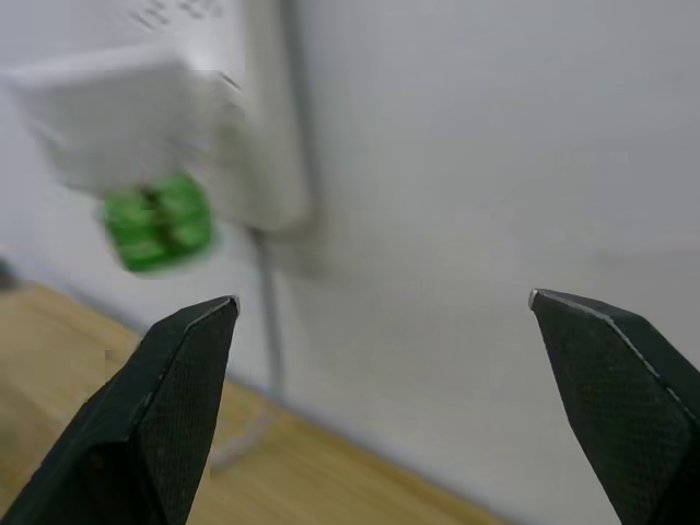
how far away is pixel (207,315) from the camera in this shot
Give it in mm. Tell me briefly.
Roughly 86 millimeters.

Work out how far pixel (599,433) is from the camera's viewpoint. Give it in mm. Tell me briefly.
I'd estimate 77 millimeters.

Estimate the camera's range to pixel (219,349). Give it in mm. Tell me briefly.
Maybe 91 millimeters.

